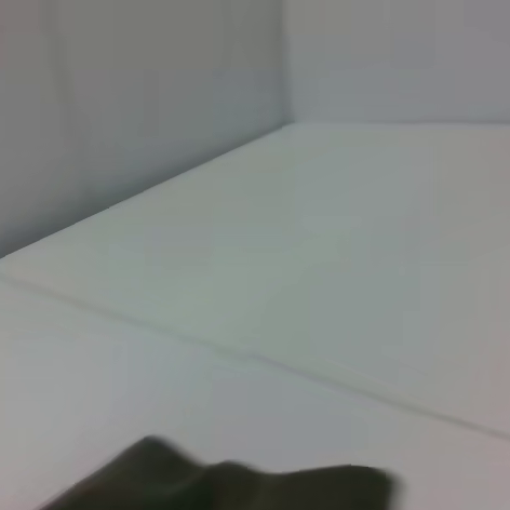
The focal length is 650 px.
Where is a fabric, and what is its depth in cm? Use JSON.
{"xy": [151, 481], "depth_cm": 36.3}
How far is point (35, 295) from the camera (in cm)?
65.7
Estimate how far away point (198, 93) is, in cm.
98.0
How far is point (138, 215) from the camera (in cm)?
83.5
